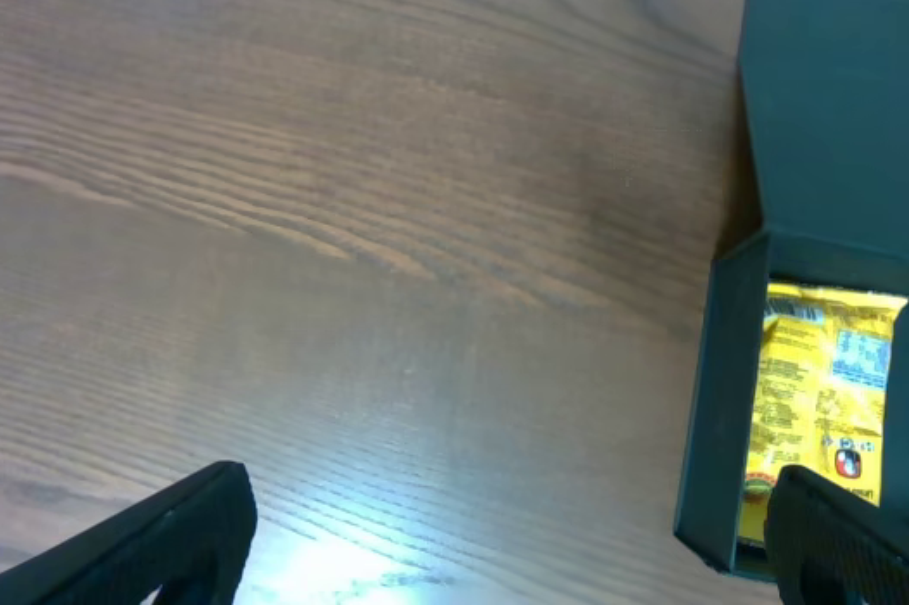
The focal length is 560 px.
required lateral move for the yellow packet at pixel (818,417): right
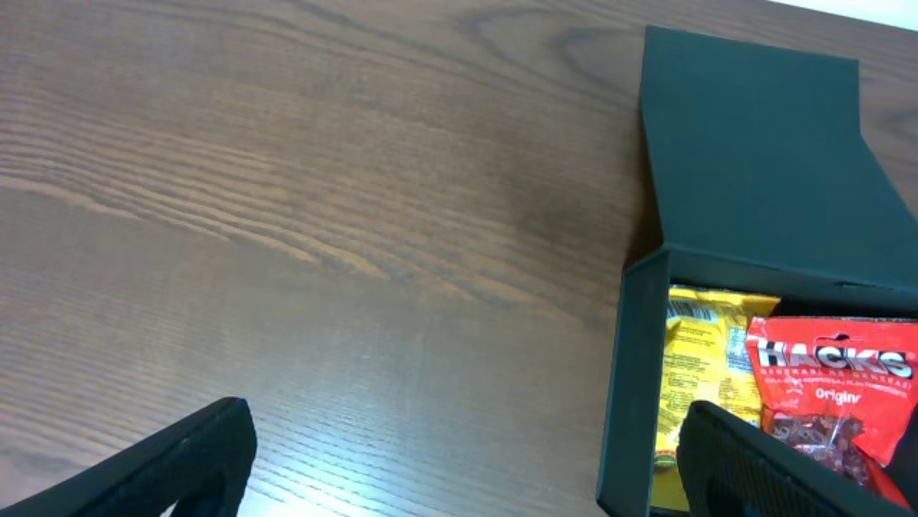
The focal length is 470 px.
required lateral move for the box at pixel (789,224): right
